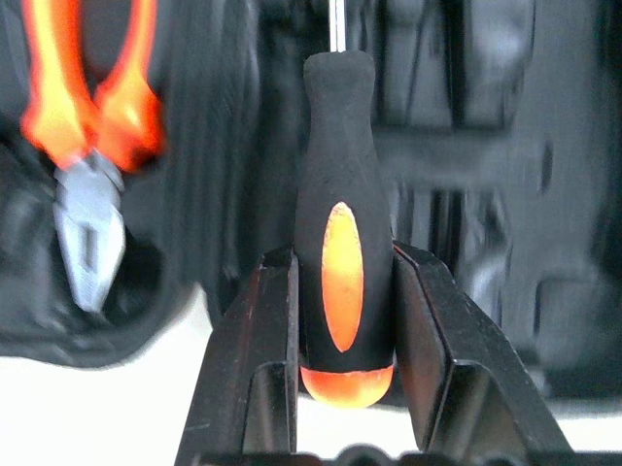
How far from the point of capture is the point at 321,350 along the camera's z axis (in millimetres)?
79

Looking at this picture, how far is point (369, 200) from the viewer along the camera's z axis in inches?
3.13

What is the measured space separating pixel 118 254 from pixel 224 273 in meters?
0.032

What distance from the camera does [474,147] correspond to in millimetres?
114

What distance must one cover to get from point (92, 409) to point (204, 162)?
97mm

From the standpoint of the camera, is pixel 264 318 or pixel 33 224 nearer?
pixel 264 318

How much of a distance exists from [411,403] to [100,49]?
13.2 centimetres

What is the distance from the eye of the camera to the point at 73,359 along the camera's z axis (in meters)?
0.115

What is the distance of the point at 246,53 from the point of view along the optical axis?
0.110 m

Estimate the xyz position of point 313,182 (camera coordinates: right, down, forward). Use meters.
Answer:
(0.001, -0.012, 0.082)

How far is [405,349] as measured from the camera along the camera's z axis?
0.076 m

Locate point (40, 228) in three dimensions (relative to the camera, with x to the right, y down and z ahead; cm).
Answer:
(-8.2, -0.2, 11.5)

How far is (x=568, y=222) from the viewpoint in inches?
4.48

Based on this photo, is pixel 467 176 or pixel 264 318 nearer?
pixel 264 318

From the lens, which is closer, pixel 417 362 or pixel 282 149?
pixel 417 362

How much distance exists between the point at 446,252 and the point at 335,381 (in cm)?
5.7

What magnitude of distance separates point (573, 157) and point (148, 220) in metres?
0.127

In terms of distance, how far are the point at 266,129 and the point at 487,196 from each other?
0.226ft

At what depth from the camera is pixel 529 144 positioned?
0.373 ft

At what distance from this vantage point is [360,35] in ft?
0.371

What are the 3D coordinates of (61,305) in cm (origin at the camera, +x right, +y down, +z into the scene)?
(-7.5, 2.1, 11.4)
